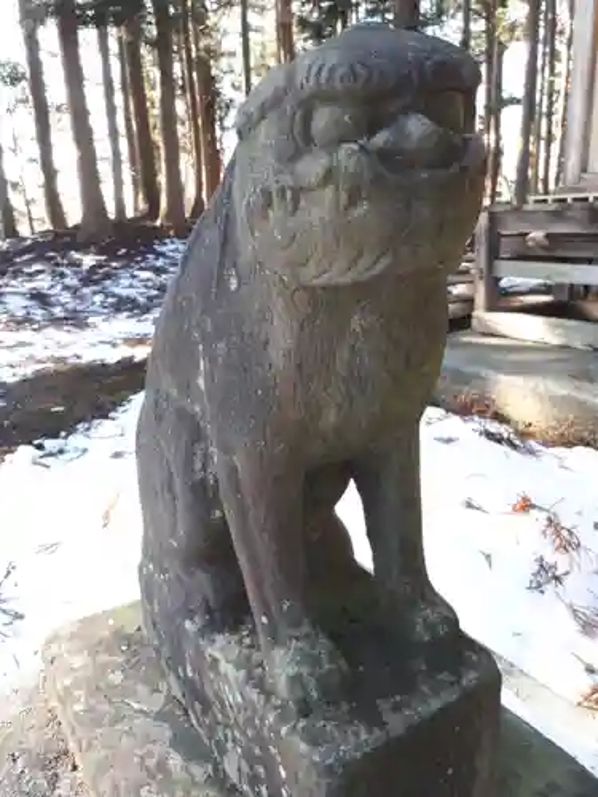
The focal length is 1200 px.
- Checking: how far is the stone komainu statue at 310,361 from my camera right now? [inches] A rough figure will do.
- 43 inches
